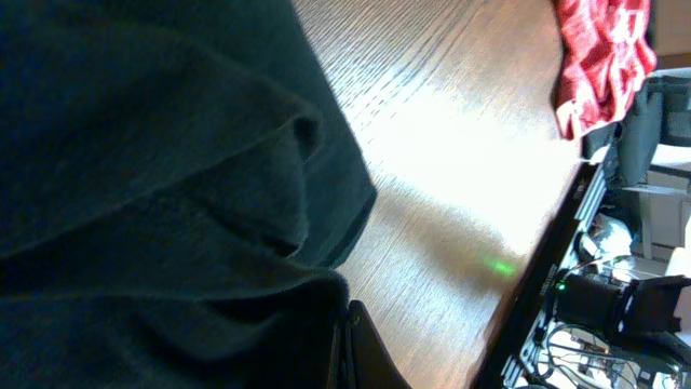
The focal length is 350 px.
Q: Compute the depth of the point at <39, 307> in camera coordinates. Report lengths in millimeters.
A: 130
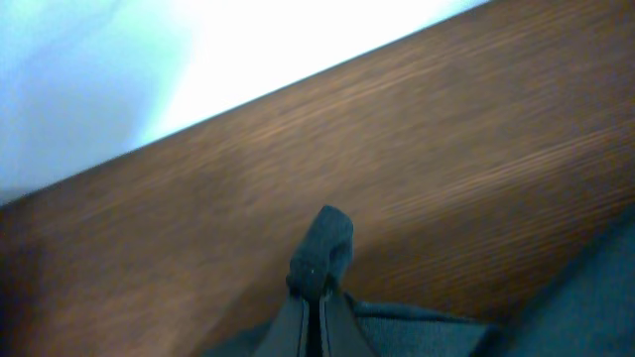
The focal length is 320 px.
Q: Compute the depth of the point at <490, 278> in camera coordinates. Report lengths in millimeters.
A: 148
